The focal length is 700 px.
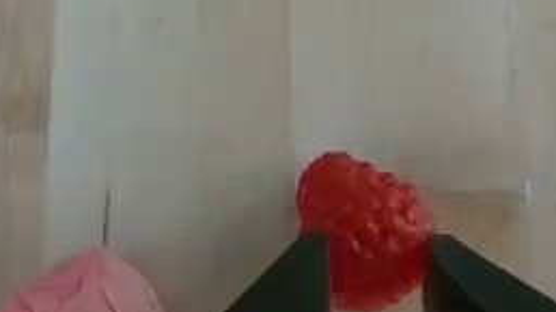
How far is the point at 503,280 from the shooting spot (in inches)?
3.45

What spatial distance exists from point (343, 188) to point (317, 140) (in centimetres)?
2.3

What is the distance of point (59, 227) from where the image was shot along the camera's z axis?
0.133 m

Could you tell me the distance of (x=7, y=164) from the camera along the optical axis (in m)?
0.136

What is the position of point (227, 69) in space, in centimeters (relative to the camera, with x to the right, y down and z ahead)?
(-0.9, -1.7, 13.6)

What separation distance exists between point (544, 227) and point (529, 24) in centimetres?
3.9

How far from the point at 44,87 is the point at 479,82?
8.3cm

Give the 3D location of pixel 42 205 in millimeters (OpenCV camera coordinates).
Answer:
(-44, 9, 134)

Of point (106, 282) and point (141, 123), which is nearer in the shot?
point (106, 282)

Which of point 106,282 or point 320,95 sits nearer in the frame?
point 106,282

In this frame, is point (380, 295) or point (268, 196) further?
point (268, 196)

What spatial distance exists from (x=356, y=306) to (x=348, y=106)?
0.132ft

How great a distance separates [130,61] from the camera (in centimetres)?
13.7

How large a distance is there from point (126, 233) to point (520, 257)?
2.85 inches

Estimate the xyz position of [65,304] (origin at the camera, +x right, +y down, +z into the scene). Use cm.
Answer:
(-3.2, 2.2, 10.8)

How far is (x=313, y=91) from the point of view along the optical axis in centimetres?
13.4

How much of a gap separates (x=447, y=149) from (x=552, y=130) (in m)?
0.020

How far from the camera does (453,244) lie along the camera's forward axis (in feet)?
0.333

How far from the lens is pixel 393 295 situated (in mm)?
109

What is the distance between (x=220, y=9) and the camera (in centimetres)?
13.8

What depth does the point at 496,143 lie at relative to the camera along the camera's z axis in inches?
5.11
